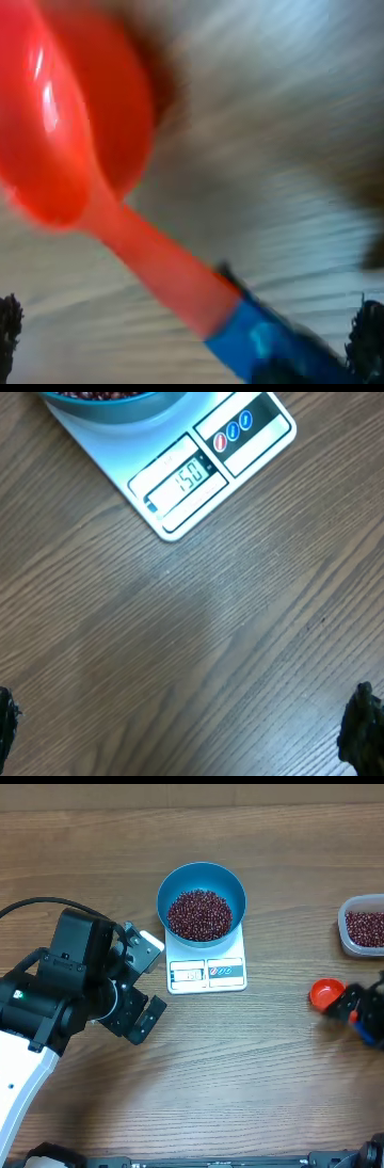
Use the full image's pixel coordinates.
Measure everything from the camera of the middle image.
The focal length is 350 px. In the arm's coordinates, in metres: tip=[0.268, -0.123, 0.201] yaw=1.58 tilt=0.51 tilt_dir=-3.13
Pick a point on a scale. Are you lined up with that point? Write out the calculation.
Scale: at (209, 457)
Where the gripper would land: (183, 635)
Error right in the image ~ 0.020 m
Error up in the image ~ 0.151 m
Image right, in the arm's axes = (cos(yaw), sin(yaw)) = (cos(1.58), sin(1.58)) = (-0.009, 1.000)
Image up, in the arm's axes = (-sin(yaw), cos(yaw)) = (-1.000, -0.009)
Move = error right * image right + error up * image up = 0.020 * (-0.009, 1.000) + 0.151 * (-1.000, -0.009) = (-0.151, 0.019) m
New position = tip + move = (0.268, -0.123) + (-0.151, 0.019) = (0.117, -0.104) m
Distance to move = sqrt((-0.151)**2 + 0.019**2) = 0.152 m
Lined up (within 0.02 m)? 0.152 >= 0.02, so no
